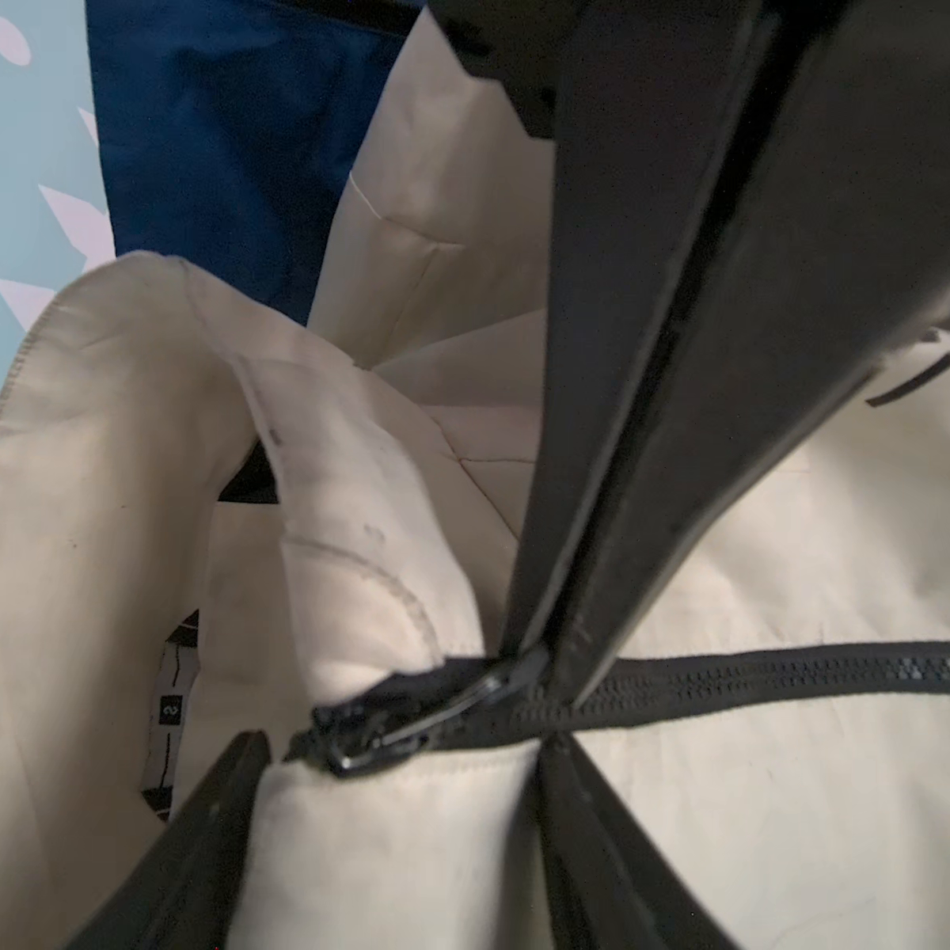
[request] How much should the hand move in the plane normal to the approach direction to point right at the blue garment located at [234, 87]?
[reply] The in-plane displacement from the gripper axis to the blue garment located at [234, 87] amounts to 0.056 m left and 0.112 m up.
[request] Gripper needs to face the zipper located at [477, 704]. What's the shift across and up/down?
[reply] Needs 0.011 m right and 0.022 m up to point at the zipper located at [477, 704].
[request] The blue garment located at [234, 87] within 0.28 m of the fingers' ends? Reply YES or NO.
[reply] YES.
